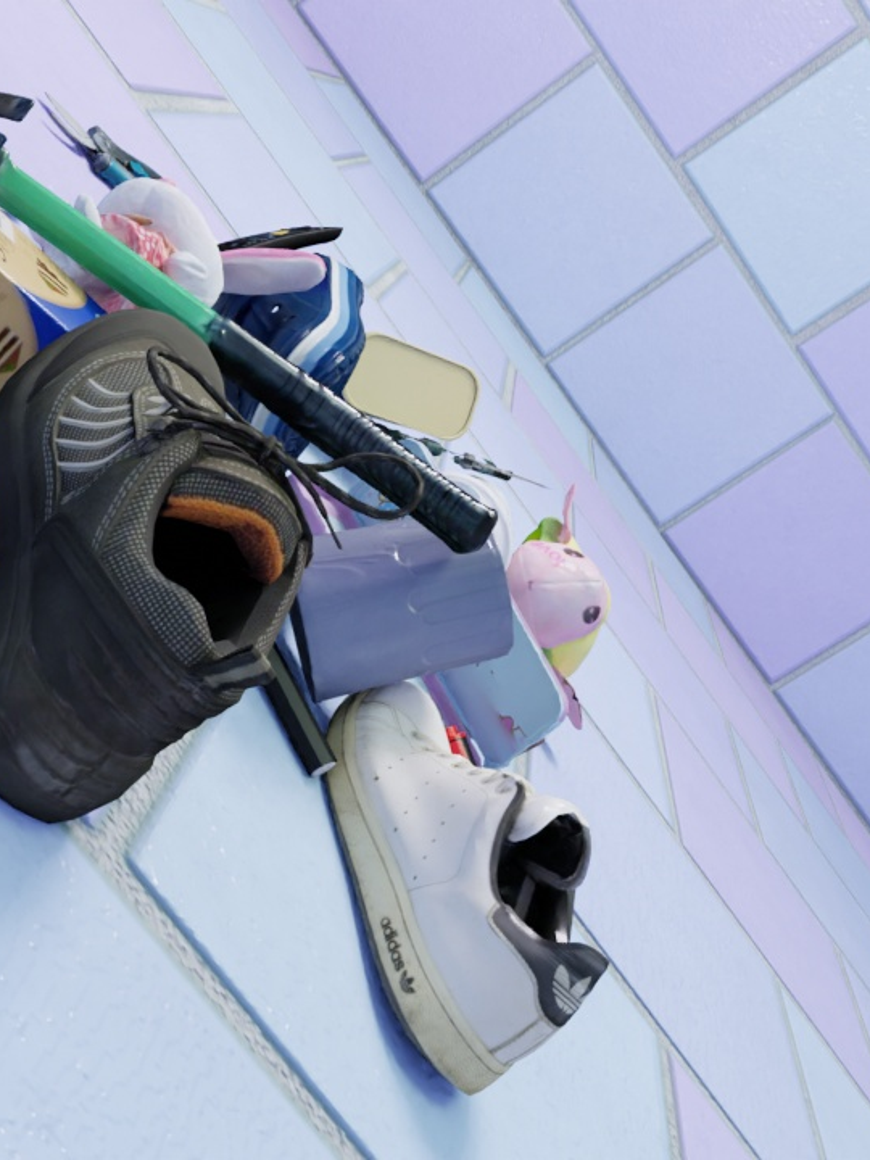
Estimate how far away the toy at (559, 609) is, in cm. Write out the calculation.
Edge pixels: (568, 489), (580, 727)
True span parallel to the image plane ≈ 18.4 cm
Apparent span = √((580 - 568)² + (727 - 489)²) = 238 px
Focal length ≈ 1480 px
Distance = focal length · true span / apparent span = 1480 · 18.4 / 238 = 114.4 cm
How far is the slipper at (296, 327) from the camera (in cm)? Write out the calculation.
Edge pixels: (292, 249), (294, 455)
True span parallel to the image plane ≈ 13.1 cm
Apparent span = √((294 - 292)² + (455 - 249)²) = 206 px
Distance = focal length · true span / apparent span = 1480 · 13.1 / 206 = 94.1 cm
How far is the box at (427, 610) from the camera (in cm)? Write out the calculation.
Edge pixels: (485, 462), (487, 768)
True span parallel to the image plane ≈ 18.4 cm
Apparent span = √((487 - 485)² + (768 - 462)²) = 306 px
Distance = focal length · true span / apparent span = 1480 · 18.4 / 306 = 89.0 cm
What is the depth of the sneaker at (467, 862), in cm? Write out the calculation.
Edge pixels: (381, 687), (493, 1084)
True span parallel to the image plane ≈ 19.5 cm
Apparent span = √((493 - 381)² + (1084 - 687)²) = 412 px
Distance = focal length · true span / apparent span = 1480 · 19.5 / 412 = 70.0 cm
